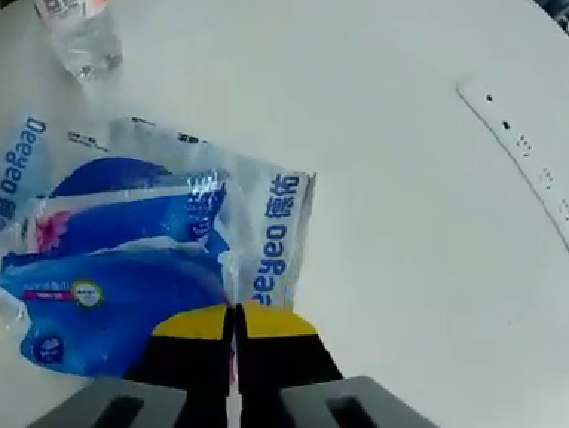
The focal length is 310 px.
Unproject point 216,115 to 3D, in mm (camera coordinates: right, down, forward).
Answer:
(-47, -68, 206)

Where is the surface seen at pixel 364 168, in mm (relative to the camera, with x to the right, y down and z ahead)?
(55, -29, 208)

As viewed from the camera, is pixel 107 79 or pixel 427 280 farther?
pixel 107 79

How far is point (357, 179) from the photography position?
0.668ft

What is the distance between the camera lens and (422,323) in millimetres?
176

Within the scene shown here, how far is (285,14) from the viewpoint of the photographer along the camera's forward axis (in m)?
0.259

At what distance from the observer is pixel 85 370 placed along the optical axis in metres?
0.122

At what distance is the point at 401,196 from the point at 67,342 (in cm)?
21.6

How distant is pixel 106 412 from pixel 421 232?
0.645 ft

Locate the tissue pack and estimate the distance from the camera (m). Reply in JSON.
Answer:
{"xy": [129, 262], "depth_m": 0.128}

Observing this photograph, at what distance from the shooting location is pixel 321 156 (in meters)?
0.206

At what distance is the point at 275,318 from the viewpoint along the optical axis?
0.097 metres

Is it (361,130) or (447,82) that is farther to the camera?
(447,82)

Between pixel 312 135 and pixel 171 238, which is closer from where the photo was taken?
pixel 171 238

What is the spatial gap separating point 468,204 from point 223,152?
18.3 centimetres

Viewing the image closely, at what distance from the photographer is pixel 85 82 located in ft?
0.664

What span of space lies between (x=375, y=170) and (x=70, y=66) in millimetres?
244

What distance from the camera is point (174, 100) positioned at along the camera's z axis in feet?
0.678
